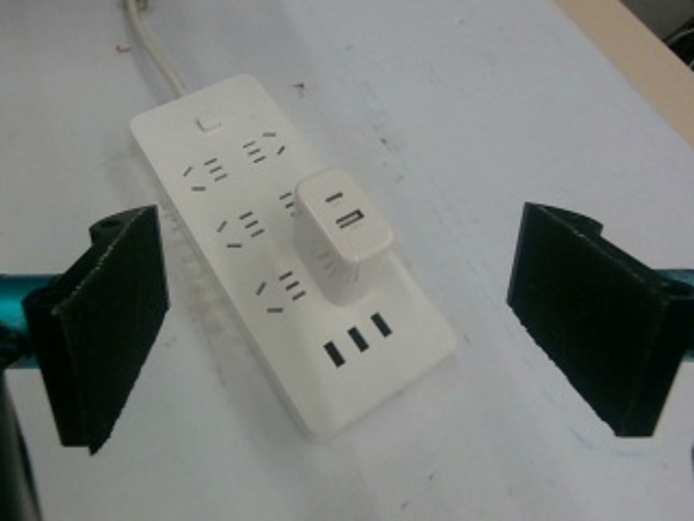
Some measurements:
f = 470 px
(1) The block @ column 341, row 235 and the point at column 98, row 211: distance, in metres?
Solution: Looks like 0.167 m.
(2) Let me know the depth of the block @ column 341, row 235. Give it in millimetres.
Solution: It's 199 mm away.
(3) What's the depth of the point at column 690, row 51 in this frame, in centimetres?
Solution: The depth is 137.2 cm.
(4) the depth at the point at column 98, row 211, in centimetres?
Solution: Somewhere near 27.3 cm.
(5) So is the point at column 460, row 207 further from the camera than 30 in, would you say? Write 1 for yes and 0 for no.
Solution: 0
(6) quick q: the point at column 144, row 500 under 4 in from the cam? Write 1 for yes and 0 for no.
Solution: 0
